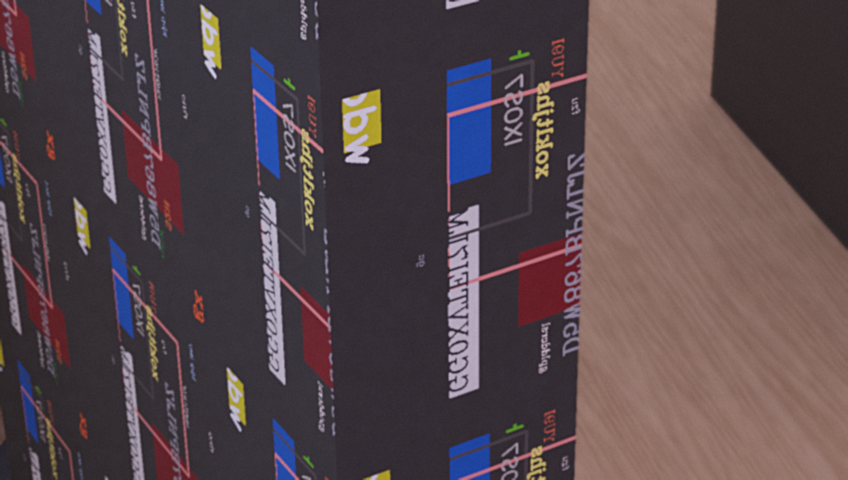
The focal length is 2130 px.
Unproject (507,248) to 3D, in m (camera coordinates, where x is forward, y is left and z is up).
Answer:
(0.382, -0.015, -0.002)

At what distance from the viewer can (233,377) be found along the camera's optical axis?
41.9cm

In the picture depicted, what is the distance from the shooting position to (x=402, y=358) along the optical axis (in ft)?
1.25

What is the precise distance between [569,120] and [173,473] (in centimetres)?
14.4

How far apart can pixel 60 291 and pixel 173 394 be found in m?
0.07

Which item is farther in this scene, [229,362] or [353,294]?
[229,362]

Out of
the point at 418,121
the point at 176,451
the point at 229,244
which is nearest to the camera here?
the point at 418,121

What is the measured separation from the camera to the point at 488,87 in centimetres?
36.3

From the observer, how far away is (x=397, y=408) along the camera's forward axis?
1.265 feet

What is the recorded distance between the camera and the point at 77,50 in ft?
1.47

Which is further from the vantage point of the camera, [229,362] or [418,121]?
[229,362]

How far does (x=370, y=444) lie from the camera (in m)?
0.39

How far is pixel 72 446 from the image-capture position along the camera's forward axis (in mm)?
538

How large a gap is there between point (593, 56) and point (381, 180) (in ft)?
8.76

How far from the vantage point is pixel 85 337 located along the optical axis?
501 millimetres

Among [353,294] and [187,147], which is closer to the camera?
[353,294]

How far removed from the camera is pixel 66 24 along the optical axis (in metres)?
0.45

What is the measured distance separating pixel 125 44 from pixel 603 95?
2507 mm

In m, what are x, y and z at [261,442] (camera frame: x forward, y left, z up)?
(0.415, 0.032, -0.039)

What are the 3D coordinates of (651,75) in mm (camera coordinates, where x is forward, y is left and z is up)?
(2953, -315, 228)

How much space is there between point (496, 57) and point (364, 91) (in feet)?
0.08

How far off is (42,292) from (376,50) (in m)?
0.20

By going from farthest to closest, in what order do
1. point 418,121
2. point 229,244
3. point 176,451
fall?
point 176,451
point 229,244
point 418,121
